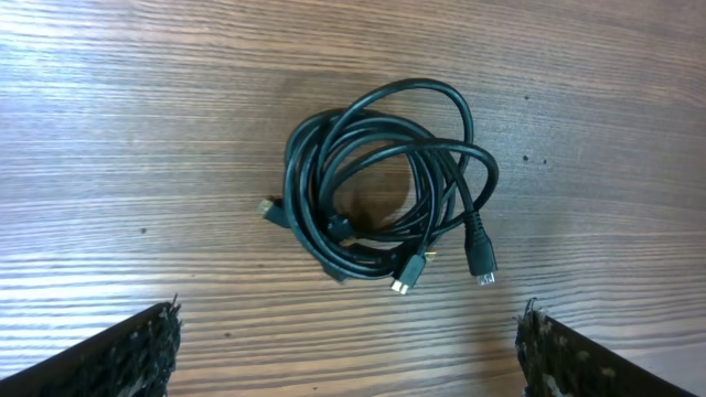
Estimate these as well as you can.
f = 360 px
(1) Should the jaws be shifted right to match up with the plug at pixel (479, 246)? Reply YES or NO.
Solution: YES
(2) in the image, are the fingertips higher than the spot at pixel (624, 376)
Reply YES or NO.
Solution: YES.
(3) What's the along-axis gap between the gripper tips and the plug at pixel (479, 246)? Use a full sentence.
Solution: The remaining forward travel before the fingers are even with the plug at pixel (479, 246) is 10.3 centimeters.
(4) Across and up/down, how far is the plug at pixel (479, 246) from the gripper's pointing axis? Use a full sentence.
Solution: The sideways and vertical offset from the gripper's axis to the plug at pixel (479, 246) is 7.3 centimeters right and 4.3 centimeters down.
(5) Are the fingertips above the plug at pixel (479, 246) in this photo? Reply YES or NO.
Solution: NO.
